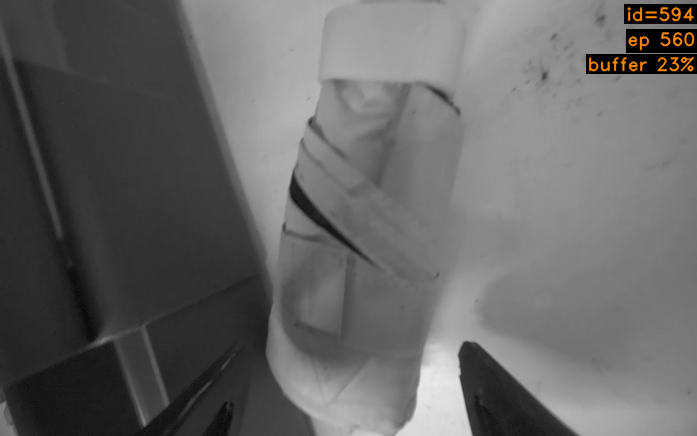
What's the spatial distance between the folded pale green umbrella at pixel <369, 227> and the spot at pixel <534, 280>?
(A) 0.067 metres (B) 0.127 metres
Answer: (A)
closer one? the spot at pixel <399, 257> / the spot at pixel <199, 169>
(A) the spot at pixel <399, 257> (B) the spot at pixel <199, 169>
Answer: (A)
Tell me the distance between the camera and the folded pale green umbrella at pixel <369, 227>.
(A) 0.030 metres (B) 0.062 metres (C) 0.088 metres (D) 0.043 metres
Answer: (C)
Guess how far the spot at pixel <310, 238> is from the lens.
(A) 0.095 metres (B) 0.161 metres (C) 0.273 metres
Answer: (A)
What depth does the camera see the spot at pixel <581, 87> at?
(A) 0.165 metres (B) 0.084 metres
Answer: (B)
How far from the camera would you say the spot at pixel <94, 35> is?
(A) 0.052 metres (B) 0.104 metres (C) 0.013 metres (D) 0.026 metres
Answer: (B)
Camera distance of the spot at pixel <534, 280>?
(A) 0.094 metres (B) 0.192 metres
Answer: (A)
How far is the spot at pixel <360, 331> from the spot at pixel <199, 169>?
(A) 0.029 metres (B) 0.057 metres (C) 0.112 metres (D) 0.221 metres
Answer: (C)
